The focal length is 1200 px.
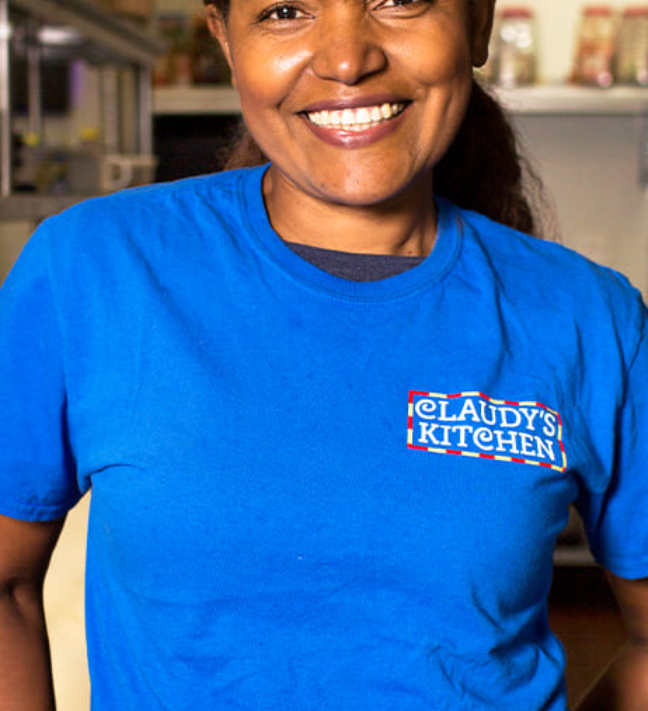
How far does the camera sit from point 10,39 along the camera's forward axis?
2644 mm

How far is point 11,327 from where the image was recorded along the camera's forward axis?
969 mm

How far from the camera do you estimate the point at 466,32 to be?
1.06 meters

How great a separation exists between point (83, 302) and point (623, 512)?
517mm

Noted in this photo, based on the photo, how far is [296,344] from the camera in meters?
0.95

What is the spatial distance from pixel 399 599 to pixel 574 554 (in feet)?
12.5

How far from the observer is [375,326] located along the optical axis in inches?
38.2

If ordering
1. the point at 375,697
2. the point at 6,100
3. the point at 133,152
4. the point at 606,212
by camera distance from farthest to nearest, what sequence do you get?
the point at 606,212, the point at 133,152, the point at 6,100, the point at 375,697

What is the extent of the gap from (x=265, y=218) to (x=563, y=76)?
438 cm

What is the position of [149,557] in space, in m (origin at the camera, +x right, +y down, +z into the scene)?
(-0.13, 0.16, 0.93)

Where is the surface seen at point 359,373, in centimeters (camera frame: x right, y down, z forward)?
(3, 1, 95)

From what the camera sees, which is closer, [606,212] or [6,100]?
[6,100]

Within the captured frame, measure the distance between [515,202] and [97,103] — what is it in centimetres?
409

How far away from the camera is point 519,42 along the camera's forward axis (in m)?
4.97

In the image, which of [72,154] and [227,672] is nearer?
[227,672]

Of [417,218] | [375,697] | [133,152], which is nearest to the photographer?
[375,697]

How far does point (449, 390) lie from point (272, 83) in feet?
0.98

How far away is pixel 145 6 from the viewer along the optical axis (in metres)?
3.58

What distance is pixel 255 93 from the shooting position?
1.02 meters

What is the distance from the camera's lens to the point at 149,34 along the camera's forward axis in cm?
384

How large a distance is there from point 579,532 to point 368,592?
3820 mm

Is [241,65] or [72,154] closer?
[241,65]

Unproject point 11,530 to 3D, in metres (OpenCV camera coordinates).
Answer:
(-0.27, 0.15, 1.04)
